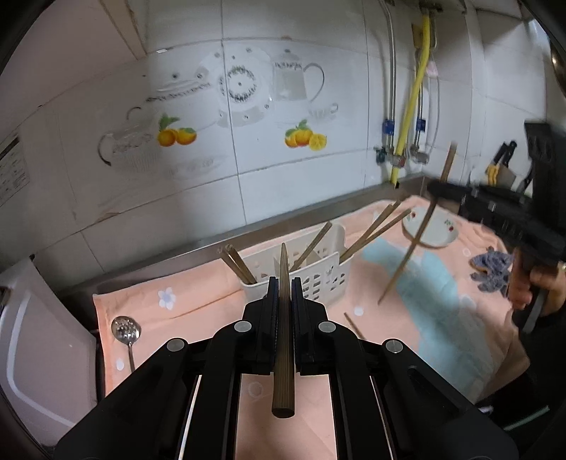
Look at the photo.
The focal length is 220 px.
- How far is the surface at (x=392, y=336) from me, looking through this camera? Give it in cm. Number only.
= 32.1
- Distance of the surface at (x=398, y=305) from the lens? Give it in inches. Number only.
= 14.7
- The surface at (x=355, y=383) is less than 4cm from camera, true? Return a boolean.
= False
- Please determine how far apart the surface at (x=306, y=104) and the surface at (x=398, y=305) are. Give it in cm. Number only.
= 43.1
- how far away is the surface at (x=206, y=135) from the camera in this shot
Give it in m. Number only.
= 0.317
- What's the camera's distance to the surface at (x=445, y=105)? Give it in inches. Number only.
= 18.0
